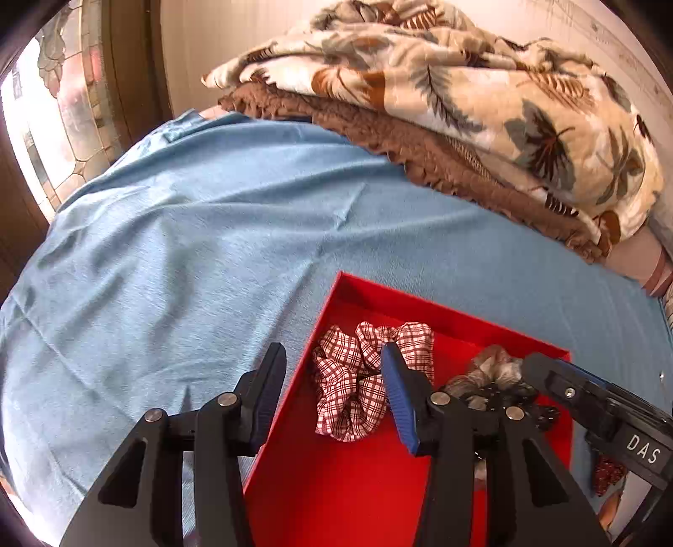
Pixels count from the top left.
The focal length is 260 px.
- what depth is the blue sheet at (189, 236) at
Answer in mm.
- ~234 mm
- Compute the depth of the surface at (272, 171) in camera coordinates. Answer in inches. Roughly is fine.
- ~12 in
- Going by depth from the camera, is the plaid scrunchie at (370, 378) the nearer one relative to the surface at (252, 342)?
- yes
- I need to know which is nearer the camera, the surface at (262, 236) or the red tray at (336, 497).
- the red tray at (336, 497)
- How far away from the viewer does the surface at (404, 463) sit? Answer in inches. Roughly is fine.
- ~6 in
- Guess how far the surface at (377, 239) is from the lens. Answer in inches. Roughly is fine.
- ~10 in
